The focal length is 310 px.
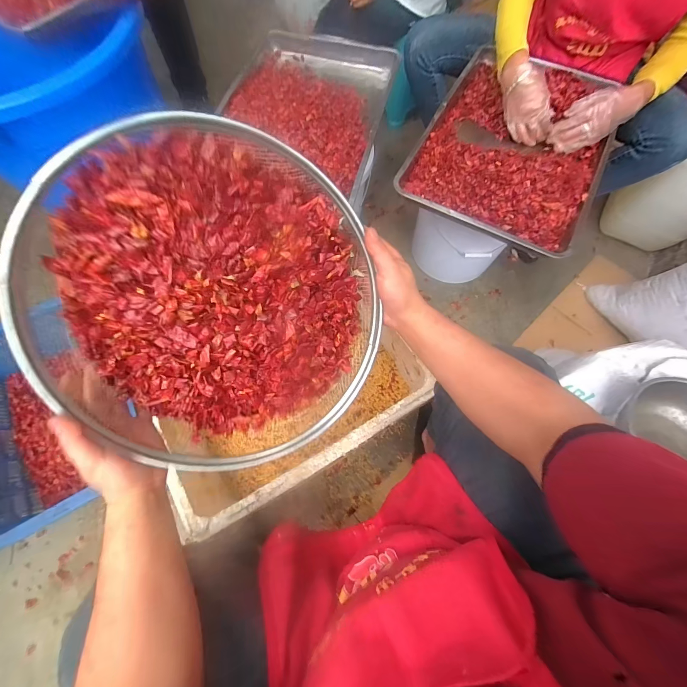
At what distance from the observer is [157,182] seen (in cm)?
29.4

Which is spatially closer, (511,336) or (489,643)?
(489,643)

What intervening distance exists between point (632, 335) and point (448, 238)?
24.44 inches

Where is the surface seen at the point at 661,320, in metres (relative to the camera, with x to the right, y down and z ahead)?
(0.873, -0.064, 0.841)

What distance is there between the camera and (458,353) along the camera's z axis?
1.211ft

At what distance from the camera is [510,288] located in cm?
105.4

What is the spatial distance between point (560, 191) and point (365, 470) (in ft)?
2.676

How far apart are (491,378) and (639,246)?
3.605 feet

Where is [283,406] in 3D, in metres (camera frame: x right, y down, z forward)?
(-0.088, 0.093, 0.448)

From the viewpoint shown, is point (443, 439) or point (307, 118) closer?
point (443, 439)

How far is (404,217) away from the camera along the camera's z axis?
1134 millimetres

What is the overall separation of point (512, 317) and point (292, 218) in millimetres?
924

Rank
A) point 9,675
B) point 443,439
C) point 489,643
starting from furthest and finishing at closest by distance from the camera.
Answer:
point 9,675 > point 443,439 > point 489,643

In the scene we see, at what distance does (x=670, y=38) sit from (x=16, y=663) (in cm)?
206.1

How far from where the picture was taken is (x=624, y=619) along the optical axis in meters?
0.183

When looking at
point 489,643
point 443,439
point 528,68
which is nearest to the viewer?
point 489,643

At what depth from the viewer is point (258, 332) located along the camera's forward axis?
38.0cm

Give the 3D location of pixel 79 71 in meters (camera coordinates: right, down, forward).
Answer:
(-0.522, -0.538, 0.605)

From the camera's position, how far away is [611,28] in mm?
673

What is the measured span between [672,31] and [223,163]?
103.8cm

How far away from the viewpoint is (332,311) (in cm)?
41.7

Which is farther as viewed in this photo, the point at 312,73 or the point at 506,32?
the point at 312,73

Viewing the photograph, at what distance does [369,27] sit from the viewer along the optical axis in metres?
0.988
